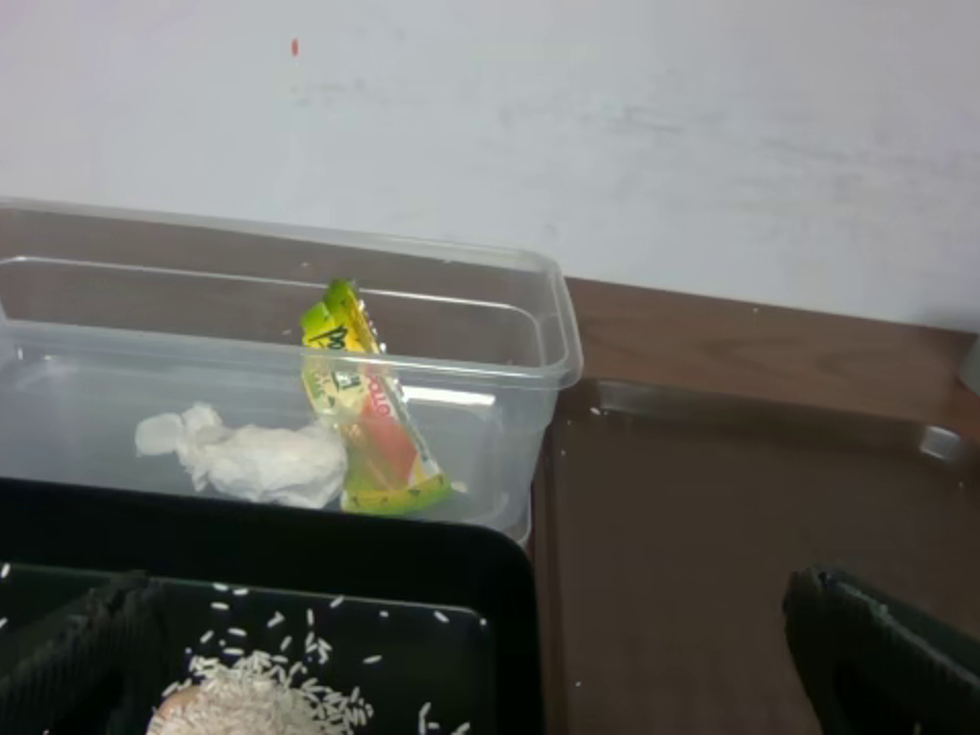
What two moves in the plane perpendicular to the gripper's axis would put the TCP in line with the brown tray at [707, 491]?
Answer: right: 13.1 centimeters; down: 15.4 centimeters
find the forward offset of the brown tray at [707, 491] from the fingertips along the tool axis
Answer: ~23.5 centimeters
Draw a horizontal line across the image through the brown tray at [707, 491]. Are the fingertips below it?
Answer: yes
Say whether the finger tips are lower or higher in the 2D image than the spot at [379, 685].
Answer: higher
